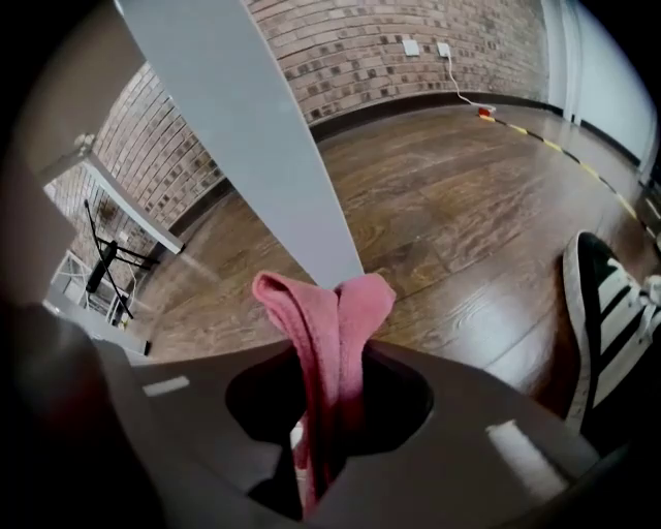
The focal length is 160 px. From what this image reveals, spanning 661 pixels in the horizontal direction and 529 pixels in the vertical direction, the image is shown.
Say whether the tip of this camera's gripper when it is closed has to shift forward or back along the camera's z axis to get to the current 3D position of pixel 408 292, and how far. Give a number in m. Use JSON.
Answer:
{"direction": "forward", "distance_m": 0.056}

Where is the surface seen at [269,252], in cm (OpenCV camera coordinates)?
(-13.0, -1.4, 29.6)

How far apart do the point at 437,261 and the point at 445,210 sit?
101mm

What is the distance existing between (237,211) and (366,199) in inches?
20.23

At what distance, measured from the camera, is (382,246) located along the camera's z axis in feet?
0.69

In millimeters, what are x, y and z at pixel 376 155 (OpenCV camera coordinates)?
(121, -302, 395)

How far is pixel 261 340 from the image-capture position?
185mm

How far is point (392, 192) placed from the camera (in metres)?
0.27

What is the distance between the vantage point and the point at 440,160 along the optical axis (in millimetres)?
287

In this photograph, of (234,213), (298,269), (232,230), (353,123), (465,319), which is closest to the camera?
(465,319)

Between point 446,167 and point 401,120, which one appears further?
point 401,120

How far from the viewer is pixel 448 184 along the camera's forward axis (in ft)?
0.78

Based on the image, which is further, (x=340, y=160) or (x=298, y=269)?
(x=340, y=160)

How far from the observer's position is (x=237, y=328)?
0.21 meters

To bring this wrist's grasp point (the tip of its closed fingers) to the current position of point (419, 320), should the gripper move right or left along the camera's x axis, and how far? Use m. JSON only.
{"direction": "right", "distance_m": 0.094}

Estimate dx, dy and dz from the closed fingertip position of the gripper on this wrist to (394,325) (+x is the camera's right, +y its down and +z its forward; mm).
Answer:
(69, 16, 42)

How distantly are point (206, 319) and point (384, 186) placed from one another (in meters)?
0.45

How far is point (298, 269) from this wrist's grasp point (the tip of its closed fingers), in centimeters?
15.1

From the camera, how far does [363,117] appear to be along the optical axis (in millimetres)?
667

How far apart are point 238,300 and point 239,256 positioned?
0.12 metres

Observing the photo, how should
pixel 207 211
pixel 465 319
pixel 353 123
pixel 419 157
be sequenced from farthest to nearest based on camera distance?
pixel 207 211 → pixel 353 123 → pixel 419 157 → pixel 465 319

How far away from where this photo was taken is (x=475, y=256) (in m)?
0.15

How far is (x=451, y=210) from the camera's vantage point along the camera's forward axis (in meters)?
0.20

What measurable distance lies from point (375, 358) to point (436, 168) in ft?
1.24

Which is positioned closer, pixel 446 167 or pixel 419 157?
pixel 446 167

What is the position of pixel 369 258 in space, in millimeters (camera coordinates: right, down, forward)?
(47, -1, 208)

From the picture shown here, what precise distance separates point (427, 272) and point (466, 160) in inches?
12.98
